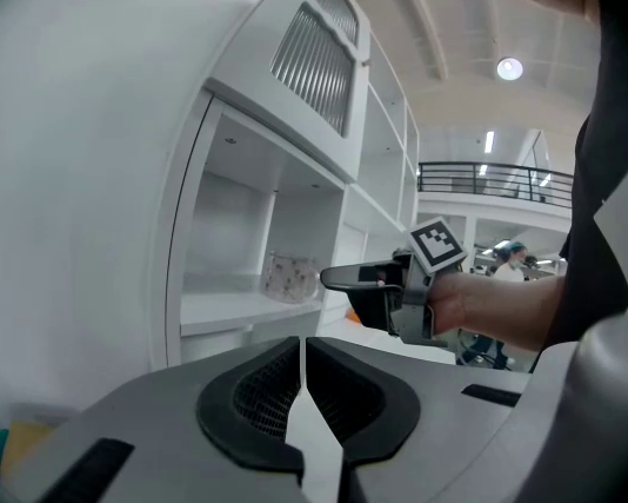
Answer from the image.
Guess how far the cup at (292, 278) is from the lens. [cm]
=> approximately 31.2 cm
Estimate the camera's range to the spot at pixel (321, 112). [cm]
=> approximately 24.4 cm
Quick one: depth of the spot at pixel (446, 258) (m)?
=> approximately 0.187 m
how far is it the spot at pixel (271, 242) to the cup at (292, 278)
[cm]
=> approximately 18.6 cm
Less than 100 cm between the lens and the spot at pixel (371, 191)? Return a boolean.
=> true
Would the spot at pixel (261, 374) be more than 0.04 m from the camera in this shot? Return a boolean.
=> true
